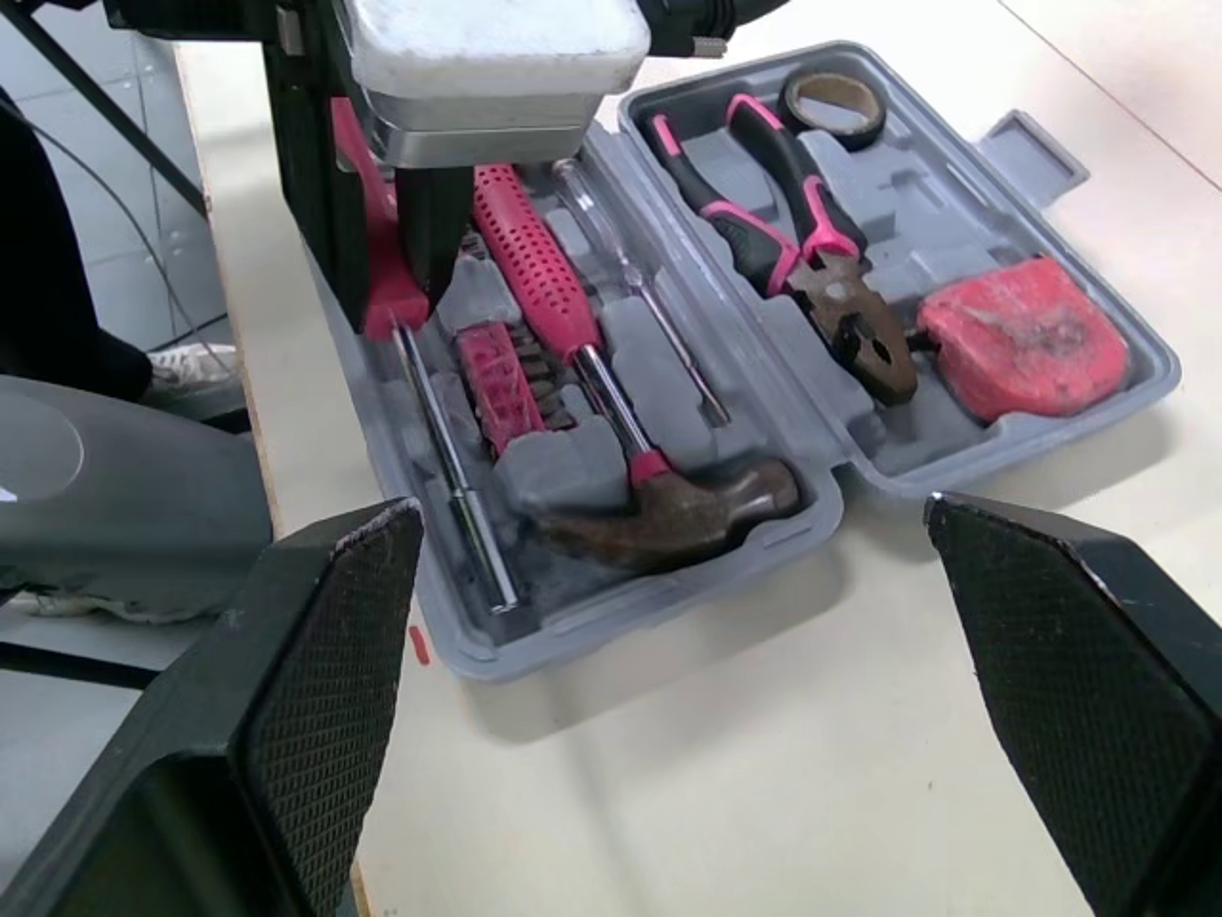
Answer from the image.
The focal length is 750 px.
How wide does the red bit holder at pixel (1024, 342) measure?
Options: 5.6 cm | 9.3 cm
5.6 cm
